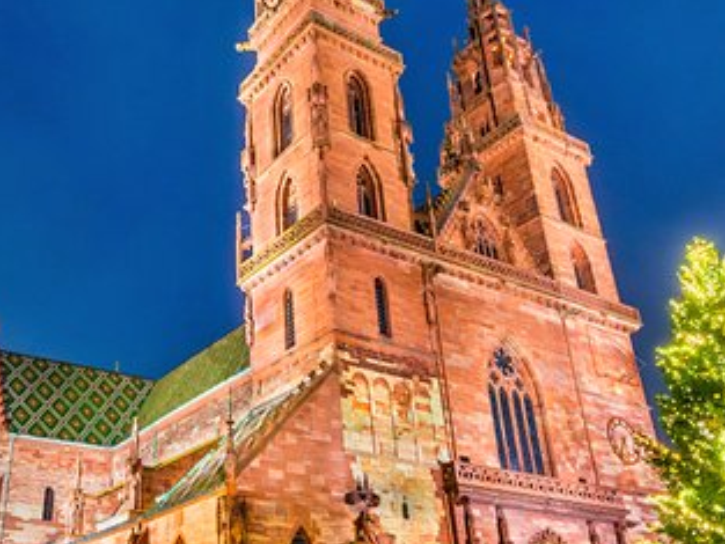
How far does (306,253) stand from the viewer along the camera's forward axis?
86.4 feet

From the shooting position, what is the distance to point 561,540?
24974mm

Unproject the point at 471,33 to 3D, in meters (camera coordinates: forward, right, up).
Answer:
(42.56, 5.31, 12.33)

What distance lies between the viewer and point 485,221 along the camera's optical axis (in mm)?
31792

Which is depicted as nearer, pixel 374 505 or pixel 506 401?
pixel 374 505

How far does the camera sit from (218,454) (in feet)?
74.8

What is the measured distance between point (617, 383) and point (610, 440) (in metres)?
2.82

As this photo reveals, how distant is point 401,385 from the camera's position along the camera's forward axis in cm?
2431

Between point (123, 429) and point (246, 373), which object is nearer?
point (246, 373)

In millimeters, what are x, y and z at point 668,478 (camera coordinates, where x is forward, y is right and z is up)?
(17253, 6104, -4253)

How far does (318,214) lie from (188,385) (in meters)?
15.0

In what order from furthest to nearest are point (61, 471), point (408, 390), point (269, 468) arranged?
point (61, 471) > point (408, 390) > point (269, 468)

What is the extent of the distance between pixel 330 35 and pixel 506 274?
451 inches

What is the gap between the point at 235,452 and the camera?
19514mm

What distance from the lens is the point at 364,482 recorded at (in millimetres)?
21351

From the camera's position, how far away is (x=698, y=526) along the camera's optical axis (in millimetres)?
16064

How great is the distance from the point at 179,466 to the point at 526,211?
18383 mm

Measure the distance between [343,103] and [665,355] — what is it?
54.5 ft

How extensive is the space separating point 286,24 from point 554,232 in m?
14.0

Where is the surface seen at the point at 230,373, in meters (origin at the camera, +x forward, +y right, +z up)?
(32.92, -5.74, -4.37)

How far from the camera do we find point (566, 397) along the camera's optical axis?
96.5 ft

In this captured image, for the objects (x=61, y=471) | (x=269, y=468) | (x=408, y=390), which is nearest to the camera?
(x=269, y=468)

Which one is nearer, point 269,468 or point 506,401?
point 269,468
